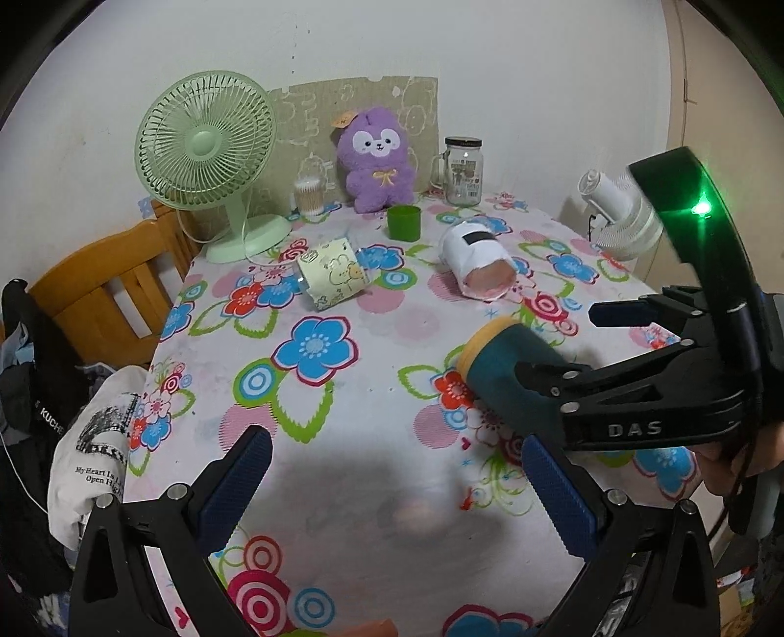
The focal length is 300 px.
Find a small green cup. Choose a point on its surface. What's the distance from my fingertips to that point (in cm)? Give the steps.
Where the fingertips would meet: at (394, 420), depth ≈ 13.1 cm
Small green cup: at (404, 220), depth ≈ 41.4 cm
Ahead = object depth - fingertip depth = 41.4 - 13.1 = 28.3 cm
Right of the fingertips ≈ 1.4 cm
Down from the fingertips ≈ -21.2 cm
Distance = sqrt(ahead^2 + right^2 + down^2) = sqrt(28.3^2 + 1.4^2 + (-21.2)^2) = 35.4 cm
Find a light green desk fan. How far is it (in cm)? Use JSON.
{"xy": [205, 138], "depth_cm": 26.9}
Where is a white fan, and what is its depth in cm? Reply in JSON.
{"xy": [630, 233], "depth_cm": 59.9}
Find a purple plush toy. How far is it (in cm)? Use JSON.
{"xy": [374, 147], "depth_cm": 47.7}
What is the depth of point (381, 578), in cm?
14.3
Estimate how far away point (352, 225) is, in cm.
50.5
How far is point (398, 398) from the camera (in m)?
0.24
